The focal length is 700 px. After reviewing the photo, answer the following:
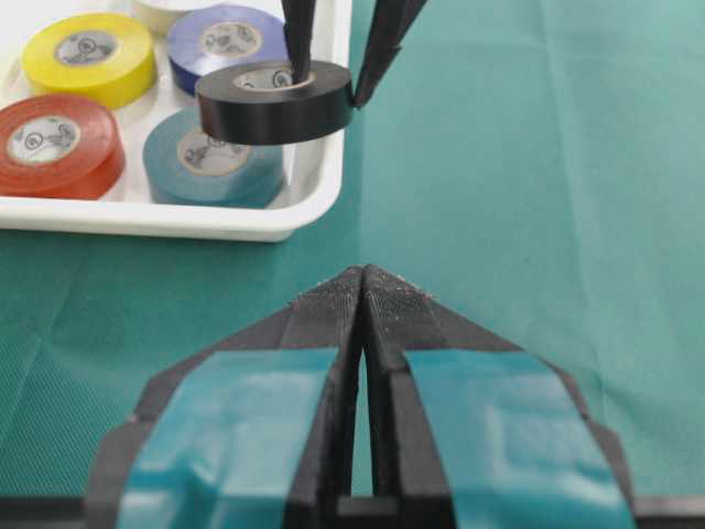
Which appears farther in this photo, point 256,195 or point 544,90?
point 544,90

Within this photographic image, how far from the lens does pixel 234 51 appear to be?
0.397 m

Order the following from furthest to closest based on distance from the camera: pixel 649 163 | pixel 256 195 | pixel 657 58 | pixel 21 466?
pixel 657 58
pixel 649 163
pixel 256 195
pixel 21 466

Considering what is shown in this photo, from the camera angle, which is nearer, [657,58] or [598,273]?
[598,273]

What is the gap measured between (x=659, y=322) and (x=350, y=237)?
145 millimetres

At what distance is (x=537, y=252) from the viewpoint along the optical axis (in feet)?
1.096

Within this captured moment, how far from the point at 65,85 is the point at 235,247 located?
13.6 cm

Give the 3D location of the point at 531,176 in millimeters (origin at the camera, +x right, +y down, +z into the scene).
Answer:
(100, -43, 366)

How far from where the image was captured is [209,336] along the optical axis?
0.299m

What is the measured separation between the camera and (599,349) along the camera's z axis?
30.1cm

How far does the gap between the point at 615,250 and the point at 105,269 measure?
241mm

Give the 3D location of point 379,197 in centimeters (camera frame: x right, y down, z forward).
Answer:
(2.0, -3.1, 35.3)

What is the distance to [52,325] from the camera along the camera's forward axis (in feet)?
0.985

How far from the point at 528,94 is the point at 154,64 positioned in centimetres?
21.8

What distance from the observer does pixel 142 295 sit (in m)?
0.311

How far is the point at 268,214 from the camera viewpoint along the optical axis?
0.988 ft

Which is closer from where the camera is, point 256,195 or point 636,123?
point 256,195

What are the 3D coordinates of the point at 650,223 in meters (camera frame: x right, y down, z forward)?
(0.155, -0.018, 0.349)

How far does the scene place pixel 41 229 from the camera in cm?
32.1

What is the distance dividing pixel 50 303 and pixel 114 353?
4.1cm

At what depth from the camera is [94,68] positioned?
38.2 centimetres

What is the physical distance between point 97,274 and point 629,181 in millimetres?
271

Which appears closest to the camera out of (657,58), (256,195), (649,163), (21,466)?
(21,466)
